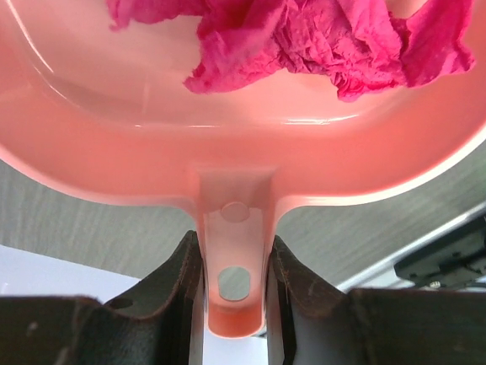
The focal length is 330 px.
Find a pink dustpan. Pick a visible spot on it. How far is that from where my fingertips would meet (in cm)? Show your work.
Where the fingertips would meet: pixel (235, 238), depth ≈ 14.9 cm
Pink dustpan: pixel (82, 104), depth ≈ 11.0 cm
Ahead = object depth - fingertip depth = 11.0 - 14.9 = -3.9 cm
Right of the fingertips ≈ -5.0 cm
Down from the fingertips ≈ -4.9 cm
Straight-line distance = √(ahead² + right² + down²) = √((-3.9)² + (-5.0)² + (-4.9)²) = 8.0 cm
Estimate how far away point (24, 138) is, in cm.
9.4
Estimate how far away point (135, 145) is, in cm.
11.3
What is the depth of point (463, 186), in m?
0.207
